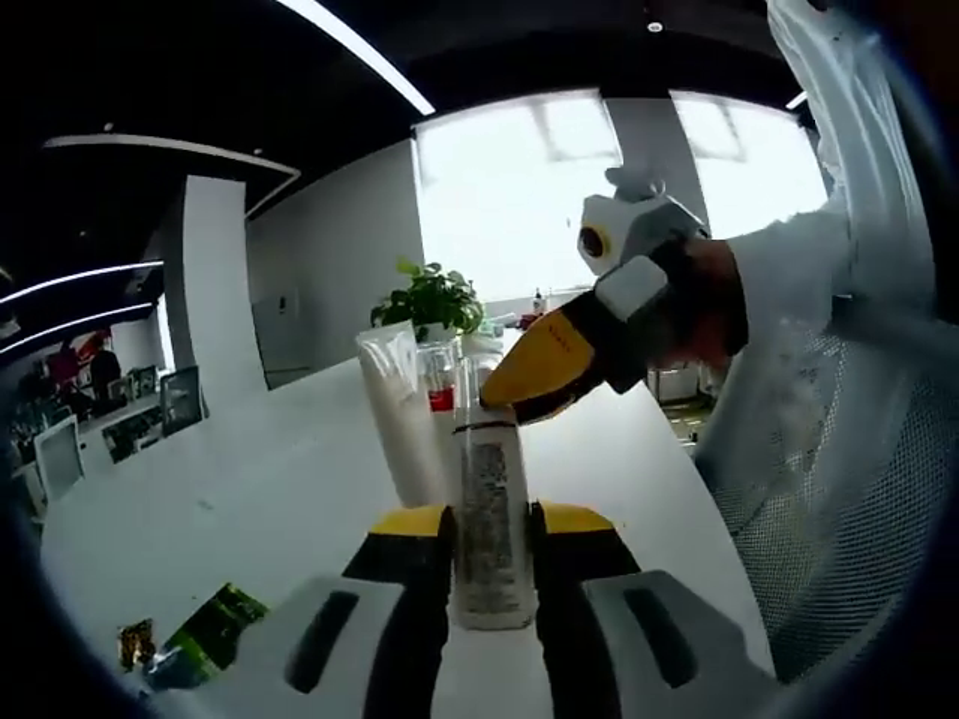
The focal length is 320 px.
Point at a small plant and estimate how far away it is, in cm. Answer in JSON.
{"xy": [438, 295], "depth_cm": 102.0}
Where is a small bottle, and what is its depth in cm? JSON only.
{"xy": [495, 595], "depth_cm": 8.1}
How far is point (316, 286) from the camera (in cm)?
286.5
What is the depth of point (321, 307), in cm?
289.6
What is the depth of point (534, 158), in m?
2.25
